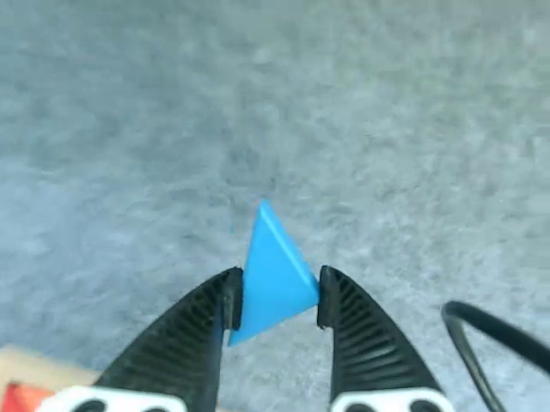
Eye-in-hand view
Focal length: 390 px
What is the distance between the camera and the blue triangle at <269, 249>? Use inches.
4.9
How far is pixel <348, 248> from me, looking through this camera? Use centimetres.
16.7
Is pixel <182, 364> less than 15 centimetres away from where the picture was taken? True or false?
True
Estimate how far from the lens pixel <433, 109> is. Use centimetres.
16.2
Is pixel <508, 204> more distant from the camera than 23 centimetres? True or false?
False
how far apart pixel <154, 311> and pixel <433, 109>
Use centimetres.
14.7
